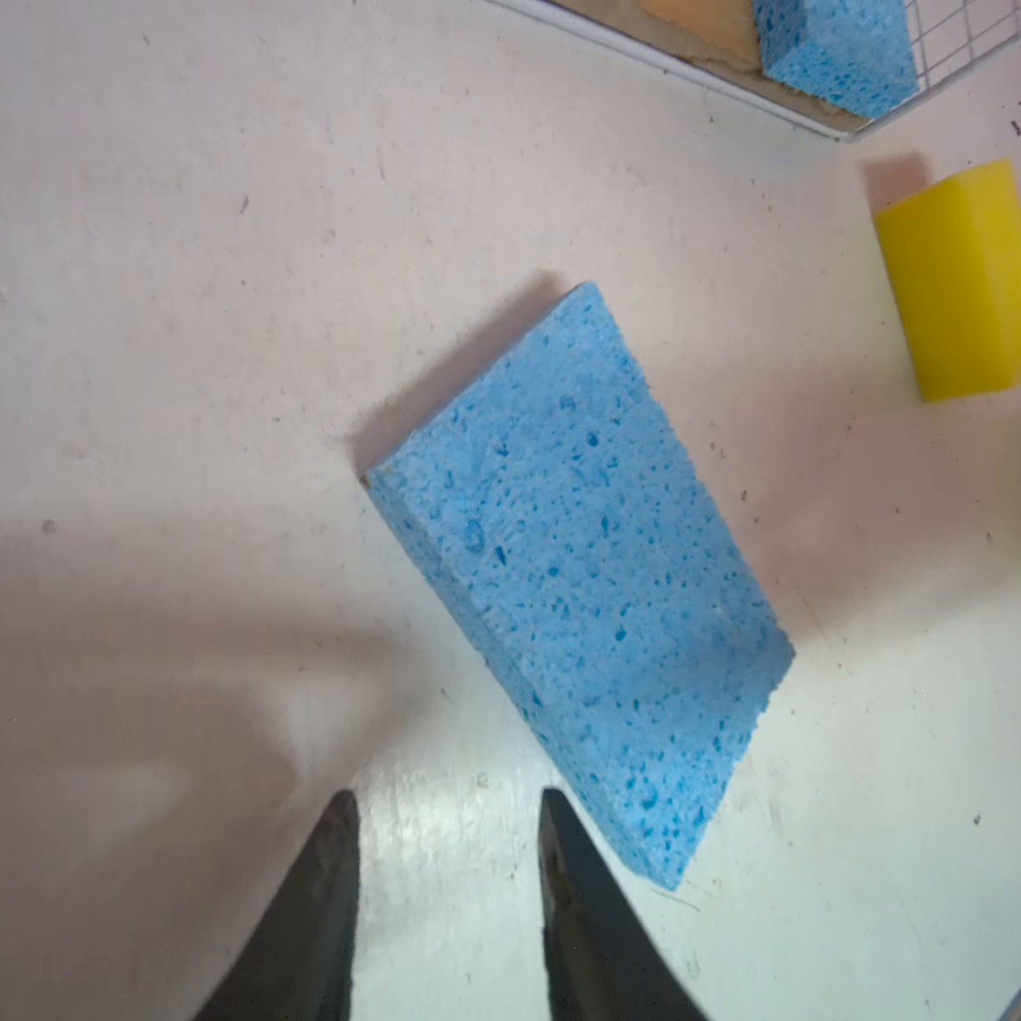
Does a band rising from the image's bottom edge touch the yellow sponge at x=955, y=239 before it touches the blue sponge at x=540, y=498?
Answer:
no
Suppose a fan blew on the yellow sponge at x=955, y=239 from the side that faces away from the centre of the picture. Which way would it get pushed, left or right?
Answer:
left
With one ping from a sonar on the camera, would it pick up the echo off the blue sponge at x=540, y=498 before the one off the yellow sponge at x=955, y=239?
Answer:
yes
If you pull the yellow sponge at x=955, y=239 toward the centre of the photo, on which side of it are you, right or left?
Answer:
left
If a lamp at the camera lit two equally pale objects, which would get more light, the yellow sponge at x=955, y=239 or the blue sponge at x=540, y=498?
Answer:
the blue sponge
